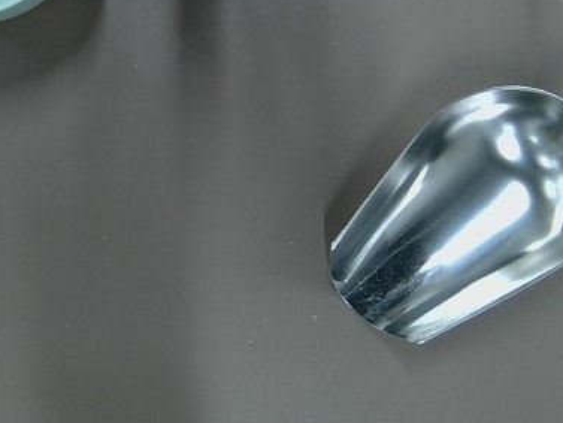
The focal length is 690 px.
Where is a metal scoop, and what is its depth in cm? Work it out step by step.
Position in the image: (499, 195)
Edge pixels: (467, 97), (559, 265)
Size in pixels = √((559 - 467)² + (265 - 97)²) = 192 px
Real size ≈ 9.6 cm
Depth = focal length × real size / size in pixels = 690 × 9.6 / 192 = 34.5 cm
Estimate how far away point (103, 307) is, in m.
0.392
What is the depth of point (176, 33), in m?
0.401
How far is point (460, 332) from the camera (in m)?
0.378
